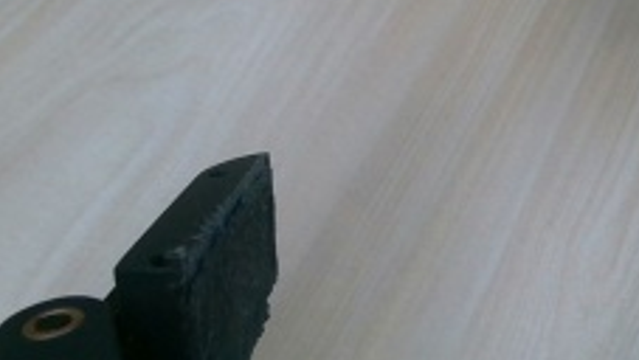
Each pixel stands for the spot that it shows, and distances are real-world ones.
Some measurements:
Operator: Report the point-to-point distance between the point at column 575, row 223 and the point at column 539, row 274. No need to be exact.
Robot: 26 millimeters
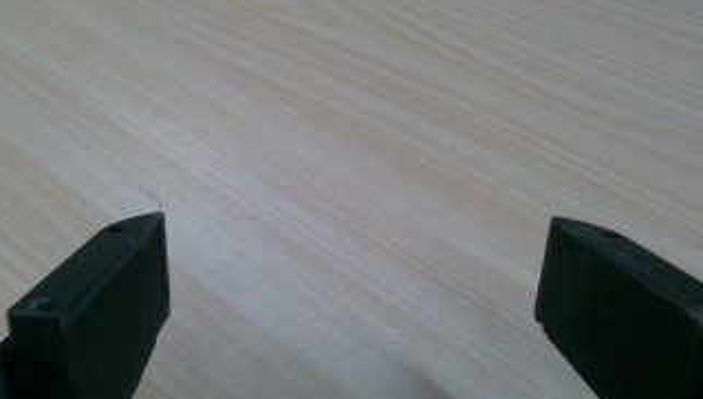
Operator: Report the point-to-point distance between the point at column 419, row 254 and the point at column 589, row 274. No need to be exact.
Robot: 65 millimeters
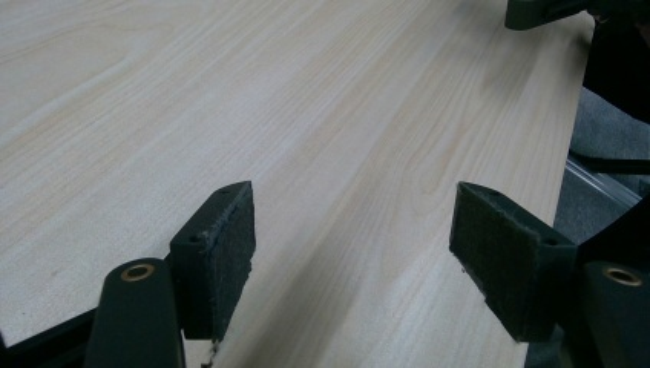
Operator: Report the point-to-point distance between the point at column 163, row 126 and the point at column 497, row 218. No need to be exact.
Robot: 138 millimeters
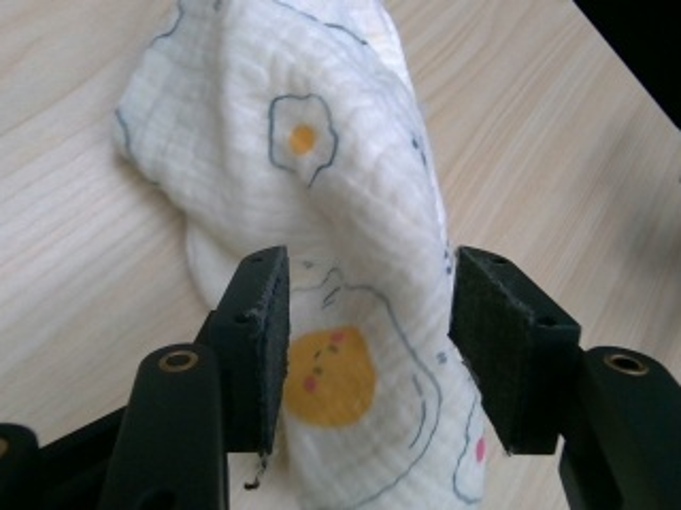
Operator: Report the point-to-point distance between the point at column 511, row 430 and the point at column 643, row 324. No need to be exact.
Robot: 245 millimeters
